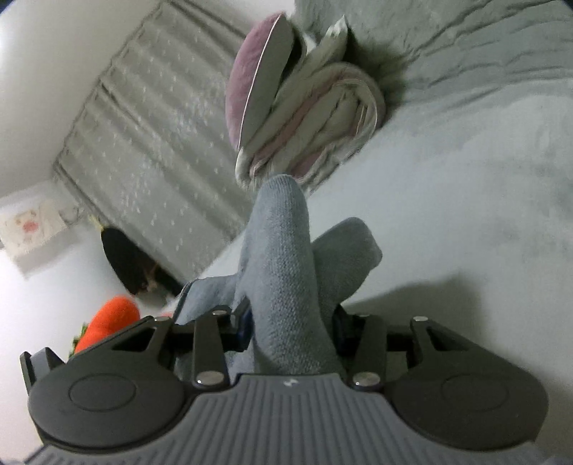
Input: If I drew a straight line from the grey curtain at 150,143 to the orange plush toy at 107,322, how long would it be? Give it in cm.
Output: Looks like 199 centimetres.
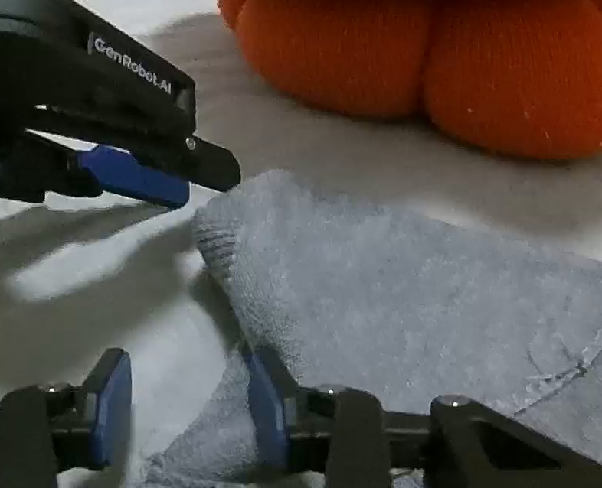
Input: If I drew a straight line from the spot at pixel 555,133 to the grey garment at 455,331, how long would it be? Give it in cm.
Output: Looks like 13 centimetres.
